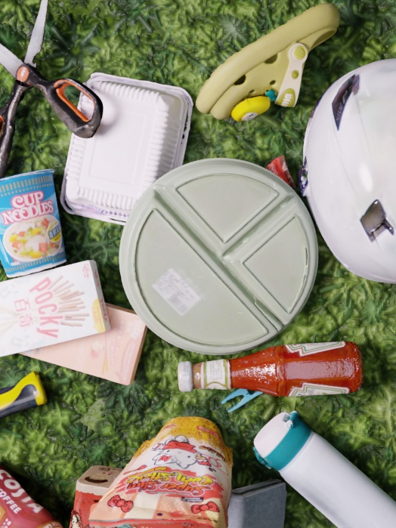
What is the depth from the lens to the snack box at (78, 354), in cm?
82.5
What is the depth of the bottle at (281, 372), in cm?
78.4
